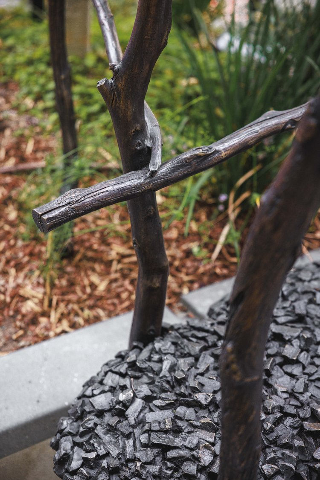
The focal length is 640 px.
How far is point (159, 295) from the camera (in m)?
1.29
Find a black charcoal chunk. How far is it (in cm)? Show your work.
Position in the image: (165, 440)
Edges: (150, 437), (182, 443)
Size in pixels = √((182 − 150)² + (443 − 437)²) = 33 px
Physical size ≈ 5.8 cm
Depth = focal length × physical size / size in pixels = 640 × 5.8 / 33 = 112.5 cm
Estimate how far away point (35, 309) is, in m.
1.67
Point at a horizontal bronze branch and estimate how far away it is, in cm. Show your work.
Position in the image: (166, 171)
Edges: (36, 222), (306, 106)
Size in pixels = √((306 − 36)² + (222 − 106)²) = 294 px
Physical size ≈ 49.3 cm
Depth = focal length × physical size / size in pixels = 640 × 49.3 / 294 = 107.3 cm
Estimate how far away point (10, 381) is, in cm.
136.3
